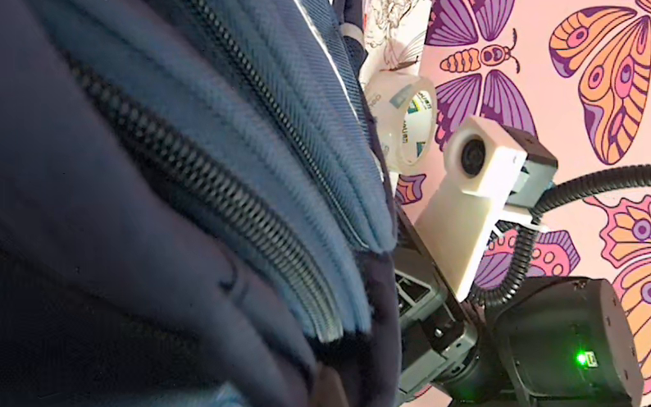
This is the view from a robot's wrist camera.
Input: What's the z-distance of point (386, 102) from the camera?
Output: It's 581 mm away.
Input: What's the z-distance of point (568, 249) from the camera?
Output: It's 681 mm away.
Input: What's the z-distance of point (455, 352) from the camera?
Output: It's 293 mm away.
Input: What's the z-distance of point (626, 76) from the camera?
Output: It's 631 mm away.
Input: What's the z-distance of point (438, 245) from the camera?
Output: It's 315 mm away.
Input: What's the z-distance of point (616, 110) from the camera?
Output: It's 640 mm away.
